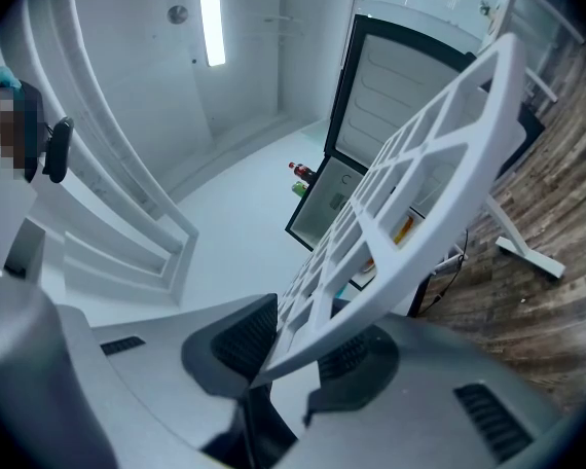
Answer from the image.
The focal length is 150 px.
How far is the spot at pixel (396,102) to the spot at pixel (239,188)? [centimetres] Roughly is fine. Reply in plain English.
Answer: Taking depth into account, the spot at pixel (396,102) and the spot at pixel (239,188) are 158 cm apart.
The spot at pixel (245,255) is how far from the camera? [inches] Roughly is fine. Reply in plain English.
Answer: Relative to the camera, the spot at pixel (245,255) sits at a depth of 50 in.
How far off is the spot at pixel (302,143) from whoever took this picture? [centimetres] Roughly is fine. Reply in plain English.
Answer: Seen from the camera, the spot at pixel (302,143) lies at a depth of 196 cm.
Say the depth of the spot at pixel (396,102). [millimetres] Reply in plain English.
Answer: The camera is separated from the spot at pixel (396,102) by 249 mm.
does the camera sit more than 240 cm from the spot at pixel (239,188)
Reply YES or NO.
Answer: NO
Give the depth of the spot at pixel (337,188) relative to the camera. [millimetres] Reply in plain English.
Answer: The spot at pixel (337,188) sits 752 mm from the camera.
